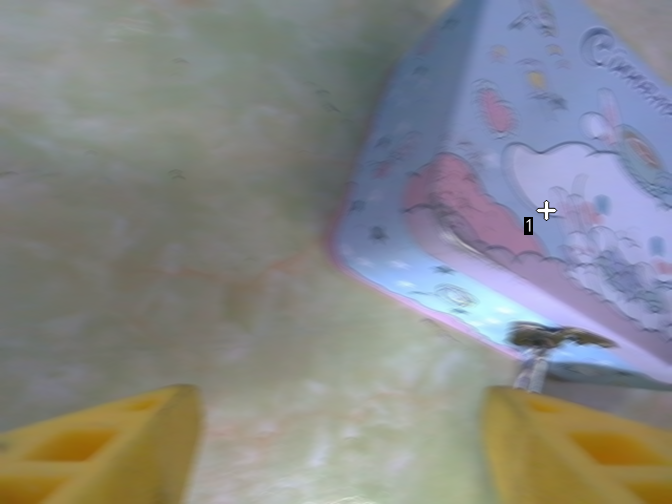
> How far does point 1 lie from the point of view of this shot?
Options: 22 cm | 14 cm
14 cm
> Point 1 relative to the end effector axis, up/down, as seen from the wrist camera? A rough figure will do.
2 cm up.
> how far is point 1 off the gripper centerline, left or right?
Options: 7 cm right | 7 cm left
7 cm right
